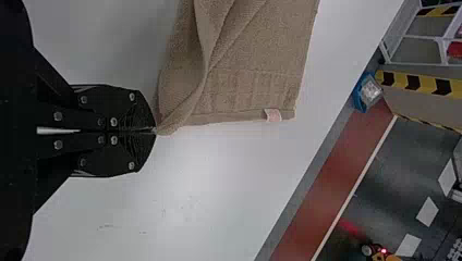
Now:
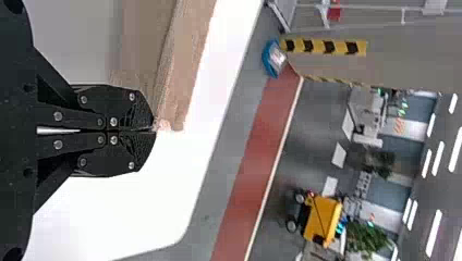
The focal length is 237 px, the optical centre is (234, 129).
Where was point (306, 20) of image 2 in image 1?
[417, 53]
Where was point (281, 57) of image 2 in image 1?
[375, 91]
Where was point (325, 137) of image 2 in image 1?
[412, 187]
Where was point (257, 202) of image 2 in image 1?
[315, 244]
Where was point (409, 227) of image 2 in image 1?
out of view
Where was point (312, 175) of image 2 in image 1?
[386, 227]
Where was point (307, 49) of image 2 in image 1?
[412, 87]
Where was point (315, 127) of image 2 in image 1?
[401, 173]
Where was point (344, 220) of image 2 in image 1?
out of view
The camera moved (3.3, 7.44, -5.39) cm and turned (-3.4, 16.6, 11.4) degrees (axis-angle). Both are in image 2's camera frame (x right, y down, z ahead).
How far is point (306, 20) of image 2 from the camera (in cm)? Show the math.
Same point in image 1: (417, 53)
Lens distortion: small
Corrected for the turn = (417, 53) rotated by (3.4, -16.6, -11.4) degrees = (312, 25)
Shift in x = 312 − 306 = 6 px, too small to triangulate
Estimated depth ≈ 220.8 cm
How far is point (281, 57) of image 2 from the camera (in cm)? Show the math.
Same point in image 1: (375, 91)
Lens distortion: small
Corrected for the turn = (375, 91) rotated by (3.4, -16.6, -11.4) degrees = (285, 63)
Shift in y = 63 − 57 = 6 px, too small to triangulate
Estimated depth ≈ 219.6 cm
